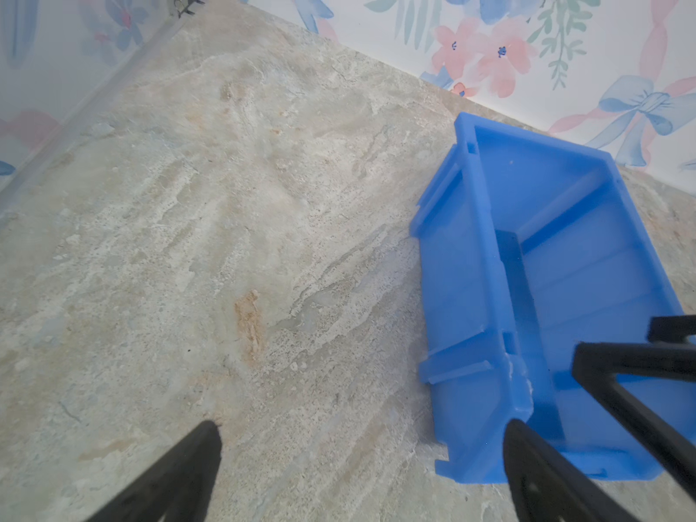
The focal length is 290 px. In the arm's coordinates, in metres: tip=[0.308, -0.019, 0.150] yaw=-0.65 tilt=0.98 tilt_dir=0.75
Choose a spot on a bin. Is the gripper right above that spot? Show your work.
Bin: at (458, 281)
Where the gripper would land: (316, 431)
Error right in the picture: about 0.089 m
Error up in the picture: about 0.091 m
Picture right, in the arm's axes = (cos(yaw), sin(yaw)) = (cos(-0.65), sin(-0.65)) = (0.796, -0.605)
Picture up, in the arm's axes = (-sin(yaw), cos(yaw)) = (0.605, 0.796)
Move = error right * picture right + error up * picture up = 0.089 * (0.796, -0.605) + 0.091 * (0.605, 0.796) = (0.126, 0.019) m
Goal = tip + move = (0.308, -0.019) + (0.126, 0.019) = (0.434, 0.000) m
Length of the move = sqrt(0.126^2 + 0.019^2) = 0.127 m
Lined up (within 0.02 m)? 0.127 >= 0.02, so no
